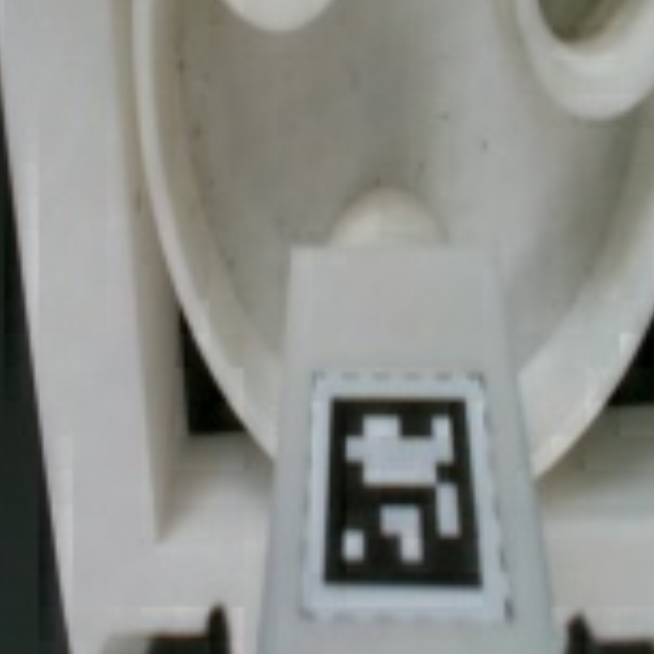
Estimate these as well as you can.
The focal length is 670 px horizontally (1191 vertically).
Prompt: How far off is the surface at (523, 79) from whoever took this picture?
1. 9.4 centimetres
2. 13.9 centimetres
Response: 2. 13.9 centimetres

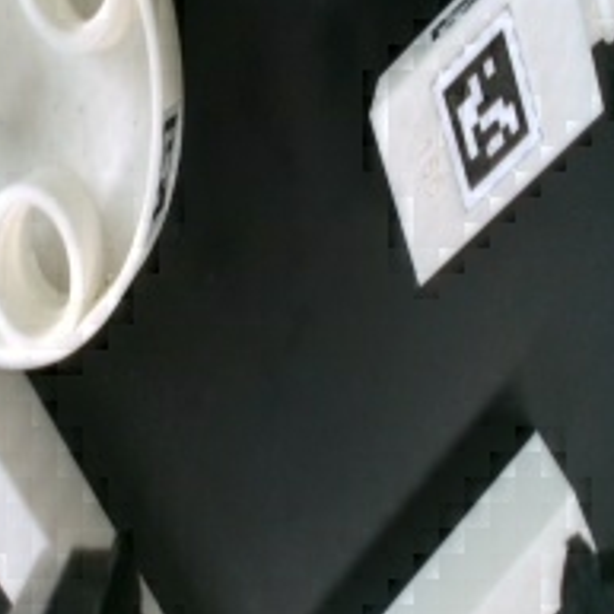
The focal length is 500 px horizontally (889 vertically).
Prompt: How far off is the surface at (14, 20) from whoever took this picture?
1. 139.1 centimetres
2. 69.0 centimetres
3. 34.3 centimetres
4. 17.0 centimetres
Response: 4. 17.0 centimetres

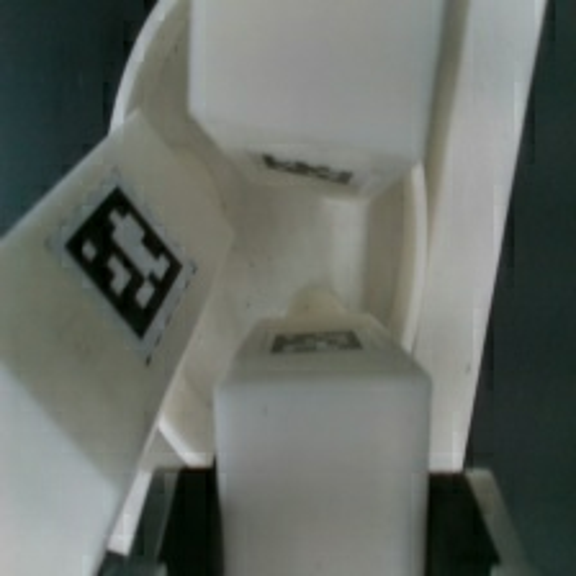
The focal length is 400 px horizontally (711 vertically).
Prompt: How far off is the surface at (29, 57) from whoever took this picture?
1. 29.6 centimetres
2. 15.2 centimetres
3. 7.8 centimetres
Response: 2. 15.2 centimetres

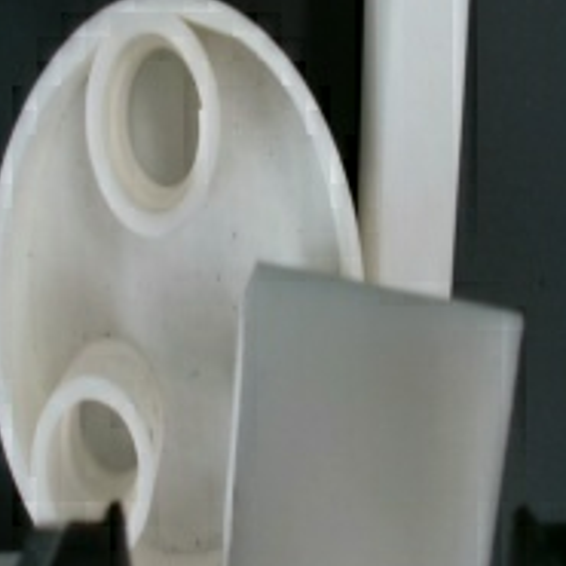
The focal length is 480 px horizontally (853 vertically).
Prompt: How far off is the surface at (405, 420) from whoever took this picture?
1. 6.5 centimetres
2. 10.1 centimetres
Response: 1. 6.5 centimetres

